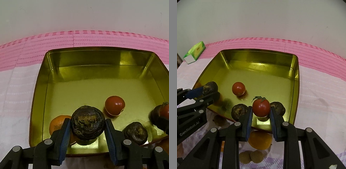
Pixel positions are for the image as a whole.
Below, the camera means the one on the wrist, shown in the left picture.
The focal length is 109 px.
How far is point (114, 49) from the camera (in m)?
0.198
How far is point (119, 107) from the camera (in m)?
0.152
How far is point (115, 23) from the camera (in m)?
0.309
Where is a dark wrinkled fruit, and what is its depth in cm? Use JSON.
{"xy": [87, 125], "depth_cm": 10.2}
